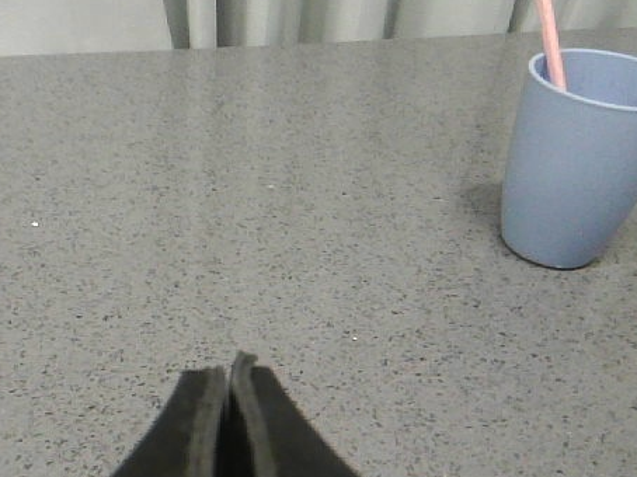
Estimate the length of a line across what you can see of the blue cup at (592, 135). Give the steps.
Actual size ≈ 12.0 cm
Edge pixels: (562, 268), (611, 52)
Size in pixels = sqrt((611 - 562)^2 + (268 - 52)^2) = 221 px
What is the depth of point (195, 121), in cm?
53.7
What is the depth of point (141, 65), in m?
0.621
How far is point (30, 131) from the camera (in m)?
0.513
